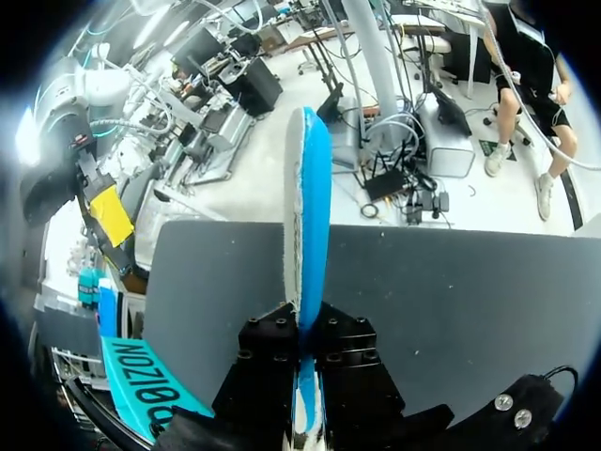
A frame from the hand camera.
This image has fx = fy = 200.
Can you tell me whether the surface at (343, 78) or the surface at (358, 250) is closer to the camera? the surface at (358, 250)
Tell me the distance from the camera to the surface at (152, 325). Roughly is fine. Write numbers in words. thirty-seven centimetres
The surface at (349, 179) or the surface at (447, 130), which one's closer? the surface at (447, 130)
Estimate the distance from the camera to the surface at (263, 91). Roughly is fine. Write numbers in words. one hundred sixty-one centimetres
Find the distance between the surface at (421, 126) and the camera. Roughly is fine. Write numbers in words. sixty-nine centimetres
